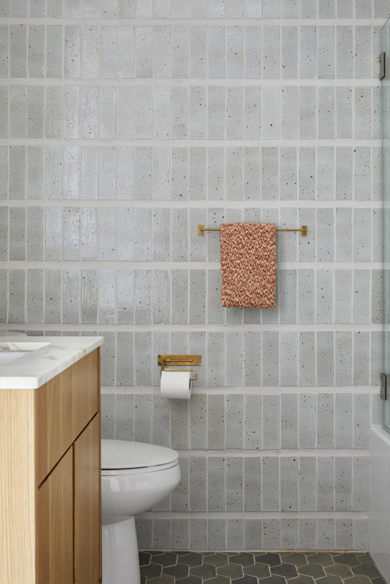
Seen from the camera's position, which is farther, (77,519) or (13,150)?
(13,150)

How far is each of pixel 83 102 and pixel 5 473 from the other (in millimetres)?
1623

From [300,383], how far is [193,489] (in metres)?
0.63

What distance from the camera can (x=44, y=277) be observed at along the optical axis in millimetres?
1984

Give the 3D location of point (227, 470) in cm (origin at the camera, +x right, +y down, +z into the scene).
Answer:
(14, 75, 197)

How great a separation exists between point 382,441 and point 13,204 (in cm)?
178

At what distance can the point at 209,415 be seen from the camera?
1977 mm

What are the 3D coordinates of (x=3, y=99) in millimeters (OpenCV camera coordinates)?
(-794, -802, 1959)

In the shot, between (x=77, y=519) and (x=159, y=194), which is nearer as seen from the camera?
(x=77, y=519)

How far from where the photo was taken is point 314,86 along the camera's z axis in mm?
1958

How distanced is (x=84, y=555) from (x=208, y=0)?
2033mm

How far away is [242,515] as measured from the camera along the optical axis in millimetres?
1972

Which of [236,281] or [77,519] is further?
[236,281]

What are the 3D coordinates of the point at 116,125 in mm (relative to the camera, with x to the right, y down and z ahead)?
(-327, -692, 1958)

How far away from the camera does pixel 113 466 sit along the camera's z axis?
1.53m

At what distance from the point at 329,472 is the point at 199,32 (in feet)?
6.26

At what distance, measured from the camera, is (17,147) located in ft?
6.44

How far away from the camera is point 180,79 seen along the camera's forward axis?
1.95 m

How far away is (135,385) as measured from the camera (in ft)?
6.51

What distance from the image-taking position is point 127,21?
1.94 meters

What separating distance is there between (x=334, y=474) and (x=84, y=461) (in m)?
1.23
